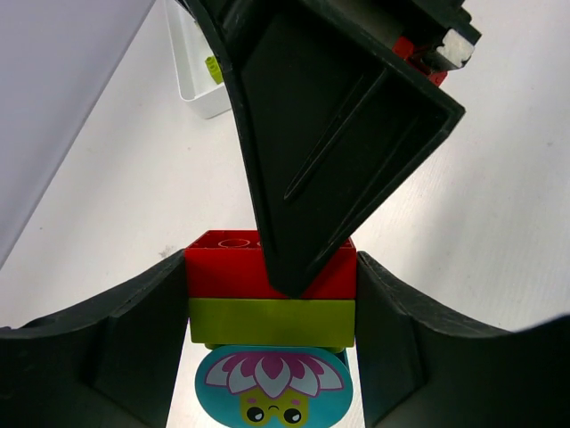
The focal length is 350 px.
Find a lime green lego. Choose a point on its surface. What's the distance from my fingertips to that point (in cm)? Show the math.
Where the fingertips would meet: pixel (268, 259), depth: about 14.9 cm
Lime green lego: pixel (224, 321), depth: about 13.3 cm
Forward = object depth - fingertip depth = 13.3 - 14.9 = -1.6 cm
Right of the fingertips: about -1.6 cm
Down from the fingertips: about 2.2 cm
Straight-line distance = sqrt(forward^2 + right^2 + down^2) = sqrt((-1.6)^2 + (-1.6)^2 + 2.2^2) = 3.2 cm
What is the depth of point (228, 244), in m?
0.14
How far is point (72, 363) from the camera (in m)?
0.07
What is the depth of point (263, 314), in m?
0.13
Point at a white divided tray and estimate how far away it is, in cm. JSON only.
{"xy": [207, 97], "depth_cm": 42.9}
